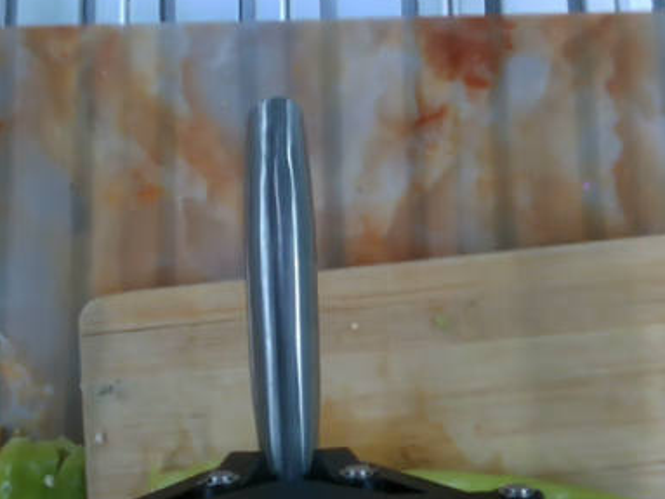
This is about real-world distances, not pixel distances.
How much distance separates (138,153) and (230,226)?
5.8cm

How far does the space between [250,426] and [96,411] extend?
6.9 cm

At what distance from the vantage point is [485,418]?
343 millimetres

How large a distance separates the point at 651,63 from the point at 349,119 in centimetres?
14.6

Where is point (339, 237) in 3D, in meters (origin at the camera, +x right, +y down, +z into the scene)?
(0.003, -0.006, 0.372)

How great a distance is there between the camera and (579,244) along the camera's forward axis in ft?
1.217

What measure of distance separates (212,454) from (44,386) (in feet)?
0.291

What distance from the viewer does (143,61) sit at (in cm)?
38.7

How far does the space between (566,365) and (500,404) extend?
0.109ft

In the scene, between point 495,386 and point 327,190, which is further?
point 327,190

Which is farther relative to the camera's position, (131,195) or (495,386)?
(131,195)

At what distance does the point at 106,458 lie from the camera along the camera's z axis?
0.339m

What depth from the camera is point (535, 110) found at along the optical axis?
38.2 centimetres

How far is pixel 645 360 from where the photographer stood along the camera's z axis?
1.136 ft

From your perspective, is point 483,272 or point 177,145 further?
point 177,145

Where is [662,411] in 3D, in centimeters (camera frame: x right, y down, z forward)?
(14.1, 6.9, 34.3)

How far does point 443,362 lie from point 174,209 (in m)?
0.145

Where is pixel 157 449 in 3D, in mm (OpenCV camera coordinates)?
(-77, 87, 340)

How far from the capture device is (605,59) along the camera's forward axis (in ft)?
1.265

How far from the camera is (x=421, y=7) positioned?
0.391 meters

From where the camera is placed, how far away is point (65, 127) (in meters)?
0.381
